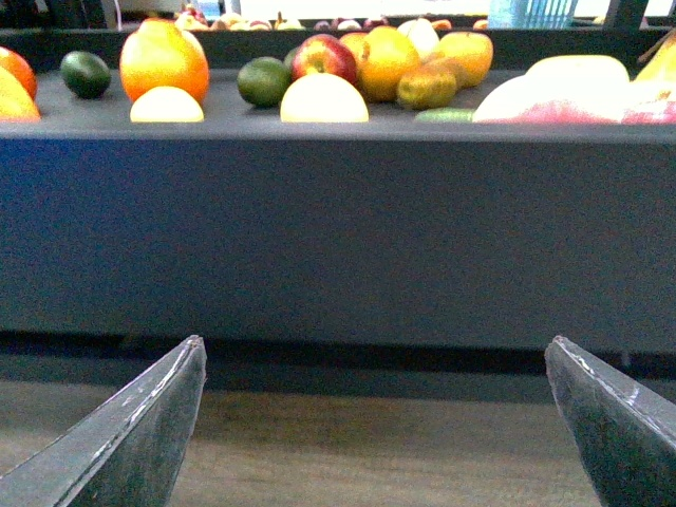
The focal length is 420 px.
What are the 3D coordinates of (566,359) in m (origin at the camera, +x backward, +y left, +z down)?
(-0.092, -0.051, 0.022)

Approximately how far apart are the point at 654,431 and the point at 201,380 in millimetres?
90

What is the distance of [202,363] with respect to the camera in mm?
100

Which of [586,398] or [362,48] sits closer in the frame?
[586,398]

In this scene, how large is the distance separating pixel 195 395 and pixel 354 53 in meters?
0.533

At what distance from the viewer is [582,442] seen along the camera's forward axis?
0.088 meters

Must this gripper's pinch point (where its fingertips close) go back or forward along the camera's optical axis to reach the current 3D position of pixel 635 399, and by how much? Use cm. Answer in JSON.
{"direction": "back", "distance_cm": 2.6}

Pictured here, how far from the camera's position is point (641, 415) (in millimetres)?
72

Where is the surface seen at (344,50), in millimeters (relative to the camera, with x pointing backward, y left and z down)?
(-516, -8, -257)

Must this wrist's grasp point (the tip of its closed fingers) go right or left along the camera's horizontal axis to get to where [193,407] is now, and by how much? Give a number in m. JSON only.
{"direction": "left", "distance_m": 0.040}

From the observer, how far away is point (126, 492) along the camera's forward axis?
6.9cm

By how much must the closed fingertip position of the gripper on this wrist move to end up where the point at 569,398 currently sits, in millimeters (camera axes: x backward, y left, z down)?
(9, -43, 8)

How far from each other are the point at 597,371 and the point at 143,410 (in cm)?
8.7

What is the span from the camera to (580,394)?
0.287ft

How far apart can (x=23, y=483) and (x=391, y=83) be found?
1.770 feet

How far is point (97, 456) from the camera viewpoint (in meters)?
0.062

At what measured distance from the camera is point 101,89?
57.0 cm

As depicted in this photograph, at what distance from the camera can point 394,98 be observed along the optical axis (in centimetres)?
53.9

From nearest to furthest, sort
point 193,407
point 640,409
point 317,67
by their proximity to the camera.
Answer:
1. point 640,409
2. point 193,407
3. point 317,67

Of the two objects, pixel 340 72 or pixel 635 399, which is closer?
pixel 635 399

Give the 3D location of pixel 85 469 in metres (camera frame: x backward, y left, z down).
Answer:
(-0.060, 0.037, 0.031)

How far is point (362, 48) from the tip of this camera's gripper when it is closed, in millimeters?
511

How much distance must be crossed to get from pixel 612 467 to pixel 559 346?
0.026 metres

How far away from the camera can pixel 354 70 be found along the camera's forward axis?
0.520 meters

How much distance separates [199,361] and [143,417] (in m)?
0.025

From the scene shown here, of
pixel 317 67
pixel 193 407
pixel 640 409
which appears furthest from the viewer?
pixel 317 67
